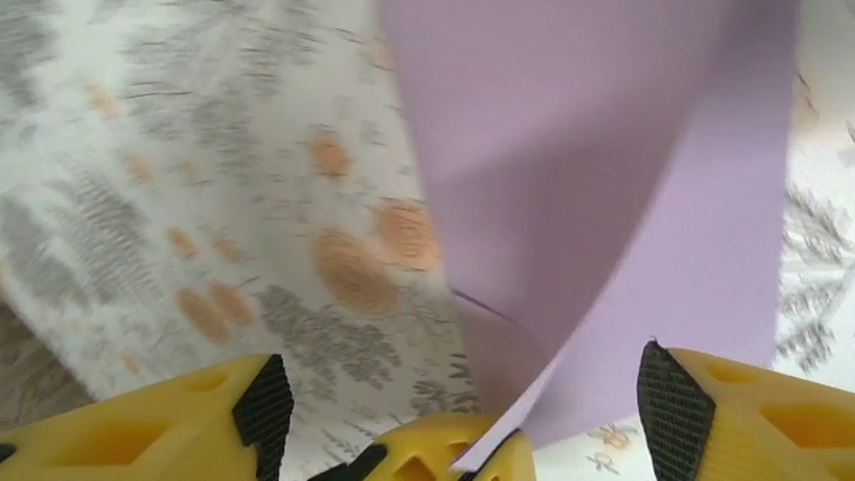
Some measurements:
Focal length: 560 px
**how far sideways is the paper at pixel (598, 137) from the tool tip
(a) left 33 mm
(b) right 33 mm**
b

**In the gripper's frame of reference, is the paper at pixel (598, 137) up or down from the jaws' axis, and how much?
(a) up 21 mm
(b) down 21 mm**
a

